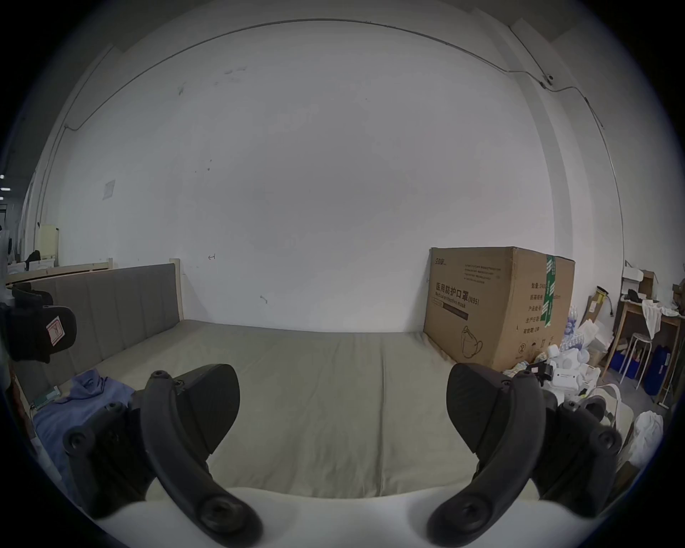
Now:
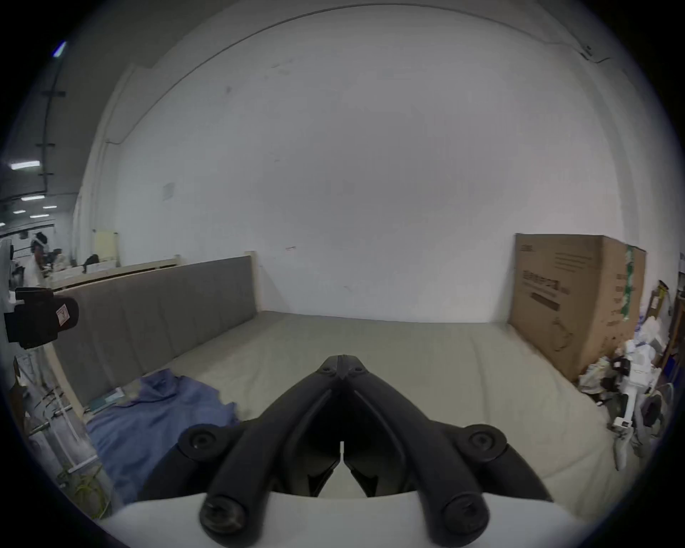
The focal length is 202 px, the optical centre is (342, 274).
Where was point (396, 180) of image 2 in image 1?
[313, 196]
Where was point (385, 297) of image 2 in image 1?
[298, 307]
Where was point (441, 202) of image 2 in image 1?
[355, 218]
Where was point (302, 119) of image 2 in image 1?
[236, 130]
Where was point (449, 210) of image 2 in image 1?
[362, 226]
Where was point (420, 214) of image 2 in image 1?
[333, 229]
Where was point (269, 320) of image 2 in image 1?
[189, 328]
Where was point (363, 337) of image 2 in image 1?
[273, 346]
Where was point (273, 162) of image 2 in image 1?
[204, 171]
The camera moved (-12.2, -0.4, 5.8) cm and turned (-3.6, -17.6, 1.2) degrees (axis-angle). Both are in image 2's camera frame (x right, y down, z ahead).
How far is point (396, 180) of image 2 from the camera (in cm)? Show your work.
In image 1: (313, 196)
Lens distortion: too large to triangulate
Depth by eye ~ 91.6 cm
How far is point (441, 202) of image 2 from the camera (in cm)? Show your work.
In image 1: (355, 218)
Lens distortion: too large to triangulate
Depth by eye ~ 88.1 cm
